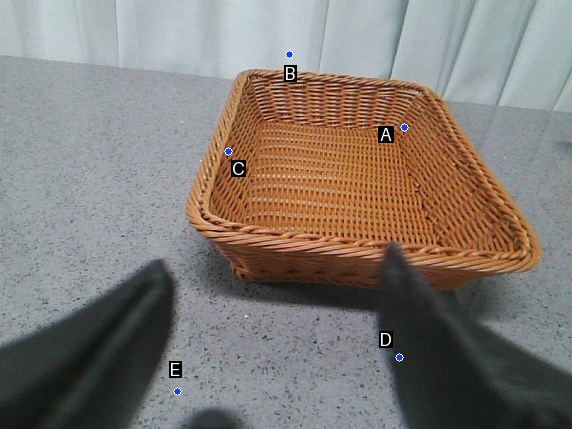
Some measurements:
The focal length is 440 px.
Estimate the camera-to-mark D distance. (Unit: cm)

10.1

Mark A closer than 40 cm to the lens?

Nope

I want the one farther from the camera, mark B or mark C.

mark B

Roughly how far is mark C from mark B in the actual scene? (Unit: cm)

35.6

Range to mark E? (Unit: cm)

25.3

